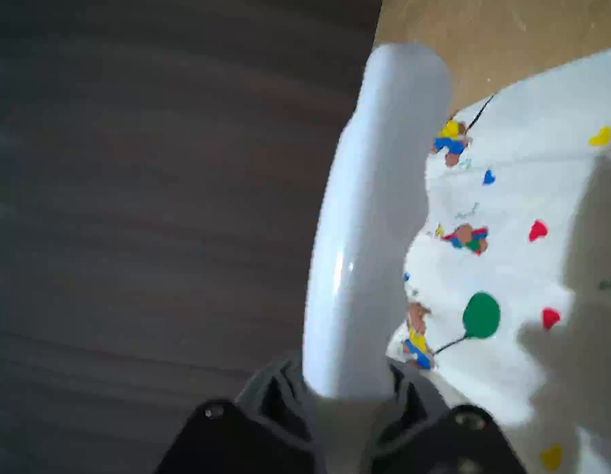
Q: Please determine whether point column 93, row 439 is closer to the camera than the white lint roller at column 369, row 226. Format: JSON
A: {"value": false}
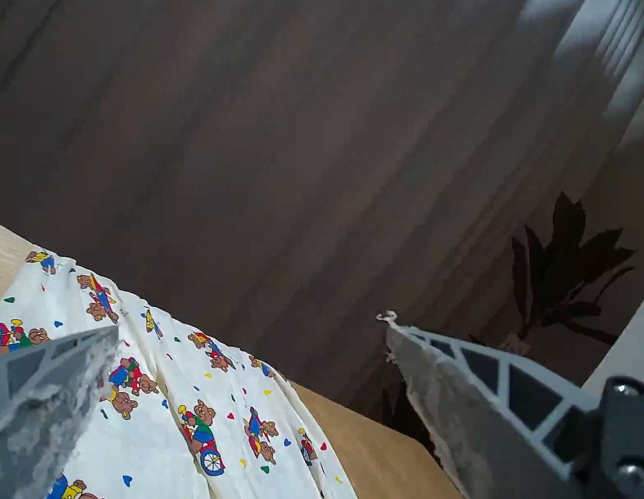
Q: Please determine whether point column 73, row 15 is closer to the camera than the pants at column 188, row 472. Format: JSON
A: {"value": false}
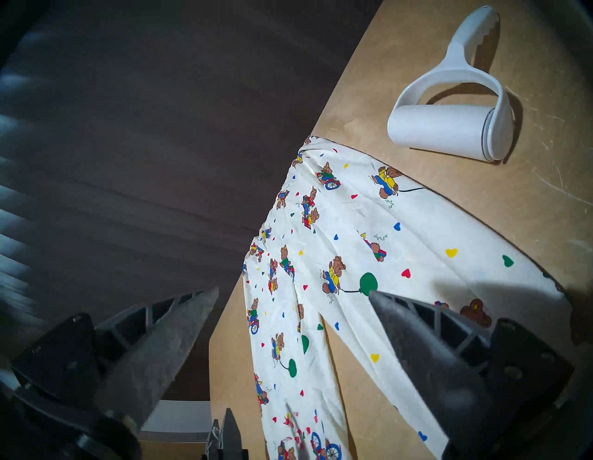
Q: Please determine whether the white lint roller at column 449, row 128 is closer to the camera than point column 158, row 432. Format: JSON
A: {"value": true}
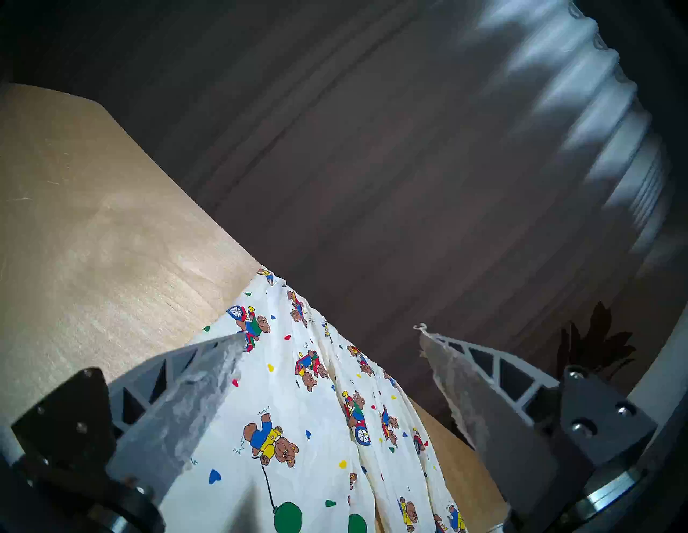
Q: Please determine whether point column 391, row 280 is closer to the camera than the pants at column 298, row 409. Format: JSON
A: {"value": false}
